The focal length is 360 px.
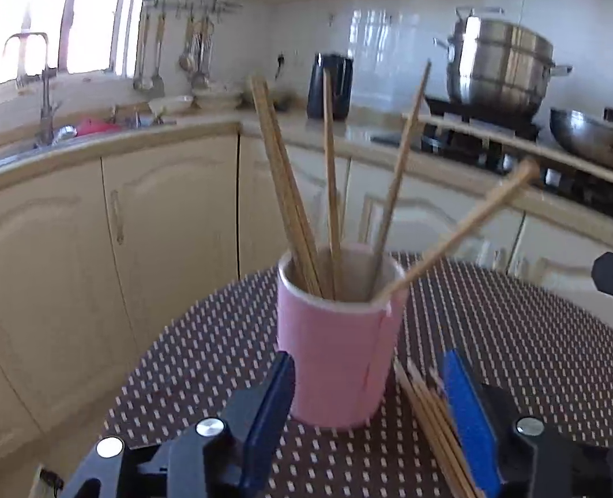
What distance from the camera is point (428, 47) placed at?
3.656 ft

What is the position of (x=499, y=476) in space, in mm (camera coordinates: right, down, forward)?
(40, 49, 57)

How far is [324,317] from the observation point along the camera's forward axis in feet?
0.644

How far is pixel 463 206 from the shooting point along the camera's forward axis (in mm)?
659

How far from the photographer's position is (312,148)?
2.839ft

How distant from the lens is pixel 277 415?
95mm

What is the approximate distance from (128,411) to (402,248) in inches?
26.58

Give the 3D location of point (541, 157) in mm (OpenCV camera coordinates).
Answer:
(513, -215, 650)

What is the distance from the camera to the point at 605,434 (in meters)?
0.201

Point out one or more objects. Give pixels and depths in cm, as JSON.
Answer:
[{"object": "pink cup", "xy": [339, 344], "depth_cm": 20.2}]

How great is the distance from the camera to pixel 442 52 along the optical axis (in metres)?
1.086

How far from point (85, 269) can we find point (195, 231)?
360mm

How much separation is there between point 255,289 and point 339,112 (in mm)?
891

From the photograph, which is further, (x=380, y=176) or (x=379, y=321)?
(x=380, y=176)

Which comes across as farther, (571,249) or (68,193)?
(68,193)

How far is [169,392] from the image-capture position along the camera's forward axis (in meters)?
0.255

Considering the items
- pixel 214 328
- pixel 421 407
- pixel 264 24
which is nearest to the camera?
pixel 421 407

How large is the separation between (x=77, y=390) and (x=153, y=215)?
21.95 inches
